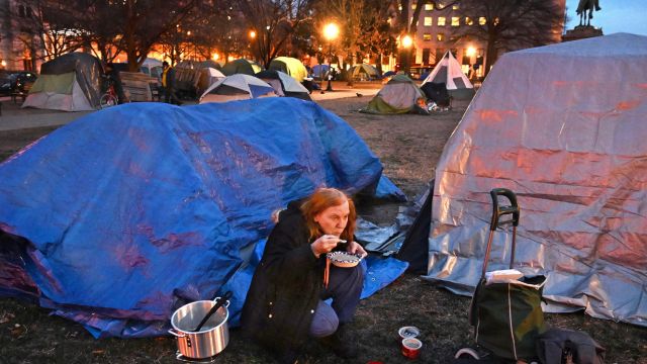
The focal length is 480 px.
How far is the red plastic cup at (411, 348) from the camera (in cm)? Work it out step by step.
Endpoints: (411, 337), (411, 359)
Real span ≈ 14.7 cm
Span in the image = 359 − 337 = 22 px
Depth = focal length × real span / span in the image = 480 × 14.7 / 22 = 320.7 cm
